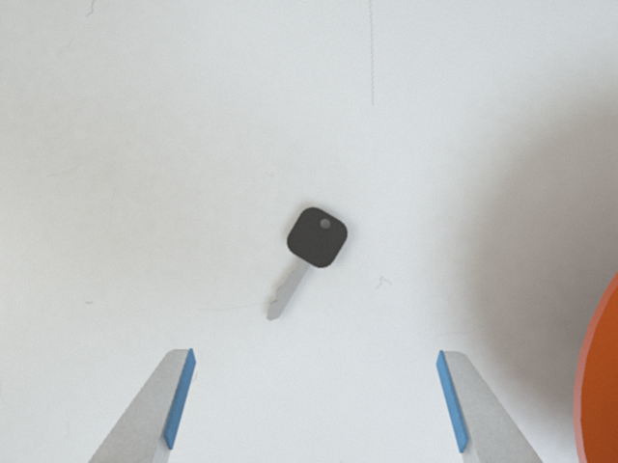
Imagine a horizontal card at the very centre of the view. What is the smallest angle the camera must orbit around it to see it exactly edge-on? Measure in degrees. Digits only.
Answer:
84
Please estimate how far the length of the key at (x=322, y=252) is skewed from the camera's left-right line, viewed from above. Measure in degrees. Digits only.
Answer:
60
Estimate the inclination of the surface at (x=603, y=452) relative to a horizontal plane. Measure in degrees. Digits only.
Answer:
45
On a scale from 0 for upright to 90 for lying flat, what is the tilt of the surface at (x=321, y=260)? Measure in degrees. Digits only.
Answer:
90
